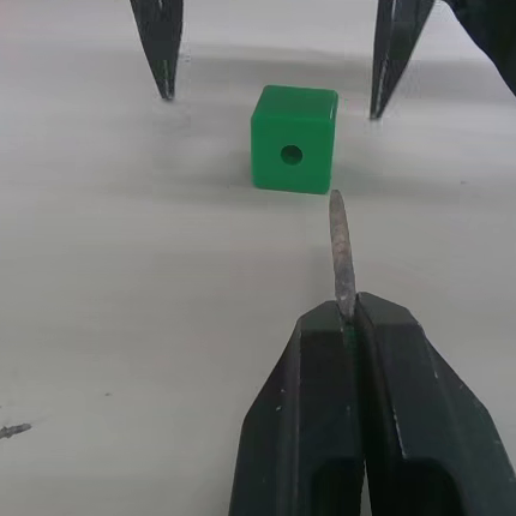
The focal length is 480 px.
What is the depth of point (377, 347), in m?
0.073
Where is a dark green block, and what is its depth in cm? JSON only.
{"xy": [294, 138], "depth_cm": 16.0}
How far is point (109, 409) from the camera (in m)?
0.099
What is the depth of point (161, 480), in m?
0.088
